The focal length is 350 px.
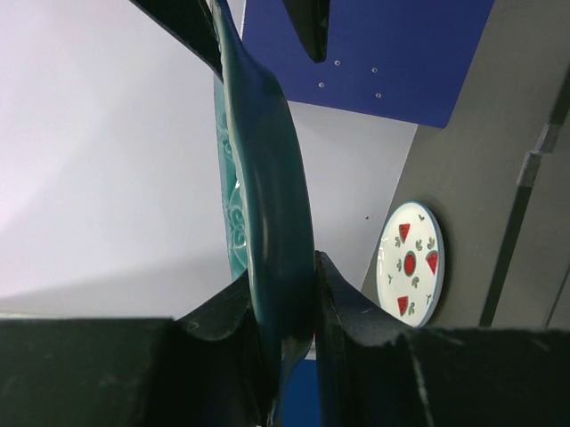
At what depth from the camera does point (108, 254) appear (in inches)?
27.43

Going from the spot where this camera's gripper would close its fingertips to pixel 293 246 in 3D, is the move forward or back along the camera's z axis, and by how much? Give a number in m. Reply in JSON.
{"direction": "back", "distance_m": 0.055}

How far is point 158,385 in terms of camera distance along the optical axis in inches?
1.22

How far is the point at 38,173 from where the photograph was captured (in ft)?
1.988

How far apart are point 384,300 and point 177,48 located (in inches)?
21.37

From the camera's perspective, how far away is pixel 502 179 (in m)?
0.390

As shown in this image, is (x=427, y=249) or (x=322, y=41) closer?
(x=322, y=41)

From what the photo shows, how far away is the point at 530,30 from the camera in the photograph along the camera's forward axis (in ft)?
1.239

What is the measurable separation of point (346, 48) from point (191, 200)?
1.244 ft

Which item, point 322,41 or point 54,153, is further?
point 54,153

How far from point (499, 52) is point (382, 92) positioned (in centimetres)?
14.5

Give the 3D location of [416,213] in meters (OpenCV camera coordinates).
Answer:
(0.201, 0.000, 0.550)

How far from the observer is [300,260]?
96 millimetres

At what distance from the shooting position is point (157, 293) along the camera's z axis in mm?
749

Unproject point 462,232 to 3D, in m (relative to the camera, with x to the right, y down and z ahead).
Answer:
(0.224, 0.024, 0.448)

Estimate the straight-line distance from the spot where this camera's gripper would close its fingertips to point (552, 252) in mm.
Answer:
293

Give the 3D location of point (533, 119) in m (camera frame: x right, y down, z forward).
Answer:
(0.253, -0.098, 0.358)

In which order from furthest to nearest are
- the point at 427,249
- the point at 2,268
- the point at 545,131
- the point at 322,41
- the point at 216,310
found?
the point at 2,268 → the point at 427,249 → the point at 545,131 → the point at 322,41 → the point at 216,310

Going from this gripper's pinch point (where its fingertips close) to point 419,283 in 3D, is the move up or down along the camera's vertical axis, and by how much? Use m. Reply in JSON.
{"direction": "down", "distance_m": 0.085}

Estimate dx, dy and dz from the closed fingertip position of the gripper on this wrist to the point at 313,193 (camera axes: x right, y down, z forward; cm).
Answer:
(4.4, -5.8, 51.4)

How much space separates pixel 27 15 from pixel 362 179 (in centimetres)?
58.2

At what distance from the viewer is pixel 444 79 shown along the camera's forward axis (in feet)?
1.592

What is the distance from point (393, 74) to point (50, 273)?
2.446 ft

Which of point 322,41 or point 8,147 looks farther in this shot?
point 8,147

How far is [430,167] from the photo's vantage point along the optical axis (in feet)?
1.799

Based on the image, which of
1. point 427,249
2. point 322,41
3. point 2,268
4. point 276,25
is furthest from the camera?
point 2,268

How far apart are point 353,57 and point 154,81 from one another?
31.2 centimetres
